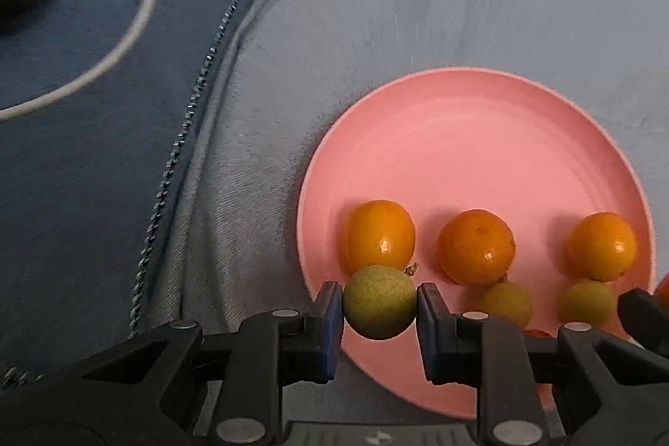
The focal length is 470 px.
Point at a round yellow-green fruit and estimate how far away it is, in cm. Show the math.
Position in the image: (378, 300)
Endpoints: (379, 265), (379, 339)
Span in pixels = 339 - 265 = 74 px
True span ≈ 2.2 cm
Distance from the camera = focal length × true span / span in pixels = 470 × 2.2 / 74 = 14.0 cm
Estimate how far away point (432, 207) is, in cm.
25.9
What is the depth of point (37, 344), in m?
0.13
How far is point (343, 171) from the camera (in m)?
0.26
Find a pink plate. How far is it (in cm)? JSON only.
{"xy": [442, 143], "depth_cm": 27.5}
